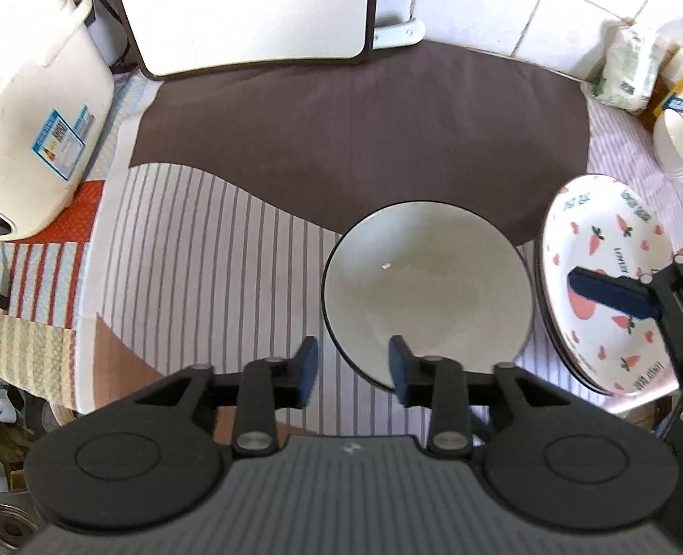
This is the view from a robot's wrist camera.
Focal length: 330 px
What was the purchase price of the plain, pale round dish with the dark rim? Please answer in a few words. The photo cannot show that.
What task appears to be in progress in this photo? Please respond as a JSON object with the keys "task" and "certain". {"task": "possibly handling or arranging dishes on a cloth-covered surface", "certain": false}
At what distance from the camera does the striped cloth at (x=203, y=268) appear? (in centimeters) It's 25.2 centimetres away.
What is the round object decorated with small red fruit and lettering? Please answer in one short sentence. It is a plate or shallow dish with a strawberry print.
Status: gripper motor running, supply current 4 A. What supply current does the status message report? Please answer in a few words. 4 A.
